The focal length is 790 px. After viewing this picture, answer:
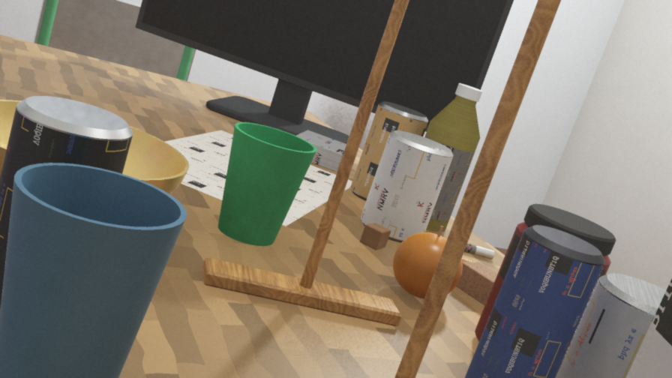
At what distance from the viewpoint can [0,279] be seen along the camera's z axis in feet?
1.48

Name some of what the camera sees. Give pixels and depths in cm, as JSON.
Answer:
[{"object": "battery", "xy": [479, 251], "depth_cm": 91.0}, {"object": "can", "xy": [406, 184], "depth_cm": 84.2}, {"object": "monitor", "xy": [336, 50], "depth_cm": 124.5}, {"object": "cup", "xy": [262, 181], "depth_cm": 68.2}]

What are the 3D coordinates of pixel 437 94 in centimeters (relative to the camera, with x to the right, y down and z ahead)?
(15.8, -14.7, 122.4)

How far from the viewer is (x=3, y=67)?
105.3 centimetres

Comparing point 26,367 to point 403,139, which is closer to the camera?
point 26,367

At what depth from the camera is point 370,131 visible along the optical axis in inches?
38.94

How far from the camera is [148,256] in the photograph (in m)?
0.36

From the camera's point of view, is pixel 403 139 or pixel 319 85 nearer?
pixel 403 139

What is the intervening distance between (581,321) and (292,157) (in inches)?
10.75

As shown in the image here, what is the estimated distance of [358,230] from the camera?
33.73 inches

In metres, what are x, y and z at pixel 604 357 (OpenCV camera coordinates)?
(0.177, 0.111, 0.519)

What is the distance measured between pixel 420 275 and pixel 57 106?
351 millimetres

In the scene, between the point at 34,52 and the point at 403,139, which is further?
the point at 34,52

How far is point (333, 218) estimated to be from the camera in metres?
0.60

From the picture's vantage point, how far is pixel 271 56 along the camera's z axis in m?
1.27

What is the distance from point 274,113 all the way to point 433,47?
11.02 inches

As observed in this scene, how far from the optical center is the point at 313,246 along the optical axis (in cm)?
60.9

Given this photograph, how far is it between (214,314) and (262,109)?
810 mm
